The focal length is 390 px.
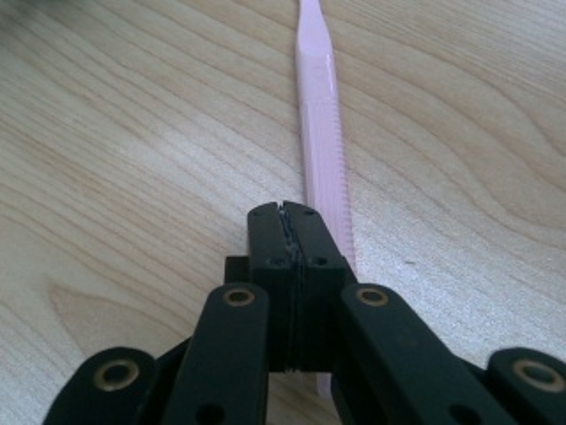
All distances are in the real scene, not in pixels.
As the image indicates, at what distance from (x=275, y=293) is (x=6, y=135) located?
12.4 centimetres

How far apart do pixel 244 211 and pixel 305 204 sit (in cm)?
1.9

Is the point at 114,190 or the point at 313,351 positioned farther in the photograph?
the point at 114,190

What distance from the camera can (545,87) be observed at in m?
0.129

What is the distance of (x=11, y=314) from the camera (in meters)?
0.112

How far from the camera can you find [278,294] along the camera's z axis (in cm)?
7.5

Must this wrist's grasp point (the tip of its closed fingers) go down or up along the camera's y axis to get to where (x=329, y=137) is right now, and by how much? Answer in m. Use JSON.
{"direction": "up", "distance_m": 0.030}

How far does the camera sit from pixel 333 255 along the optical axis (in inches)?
3.11

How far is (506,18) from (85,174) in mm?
154

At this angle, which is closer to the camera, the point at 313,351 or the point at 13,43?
the point at 313,351

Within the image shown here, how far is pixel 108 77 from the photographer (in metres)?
0.138

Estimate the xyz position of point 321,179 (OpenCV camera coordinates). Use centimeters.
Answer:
(1.2, -1.0, 12.1)

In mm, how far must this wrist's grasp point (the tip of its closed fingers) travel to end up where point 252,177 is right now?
22

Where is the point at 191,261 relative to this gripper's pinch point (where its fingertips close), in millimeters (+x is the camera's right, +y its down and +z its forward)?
(-26, 8, 3)

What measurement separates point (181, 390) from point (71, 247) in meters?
0.089

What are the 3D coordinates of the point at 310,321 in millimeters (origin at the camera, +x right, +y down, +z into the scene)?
(5, 21, 76)

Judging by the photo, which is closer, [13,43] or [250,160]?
[250,160]

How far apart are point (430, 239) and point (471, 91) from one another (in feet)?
0.173

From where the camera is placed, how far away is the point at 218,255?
0.380 ft

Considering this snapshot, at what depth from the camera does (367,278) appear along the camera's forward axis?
0.369ft

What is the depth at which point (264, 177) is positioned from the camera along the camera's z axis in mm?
123

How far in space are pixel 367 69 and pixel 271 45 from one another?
3.5cm

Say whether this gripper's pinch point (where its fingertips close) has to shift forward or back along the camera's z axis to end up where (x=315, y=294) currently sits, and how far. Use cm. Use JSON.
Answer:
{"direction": "back", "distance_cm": 3.7}

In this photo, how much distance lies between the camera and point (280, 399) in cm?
10.2

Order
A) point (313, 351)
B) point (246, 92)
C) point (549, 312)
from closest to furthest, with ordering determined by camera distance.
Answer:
point (313, 351) → point (549, 312) → point (246, 92)

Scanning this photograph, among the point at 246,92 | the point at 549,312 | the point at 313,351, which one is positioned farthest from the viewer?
the point at 246,92

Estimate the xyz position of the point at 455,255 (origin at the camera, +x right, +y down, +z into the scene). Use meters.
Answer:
(0.049, 0.012, 0.114)
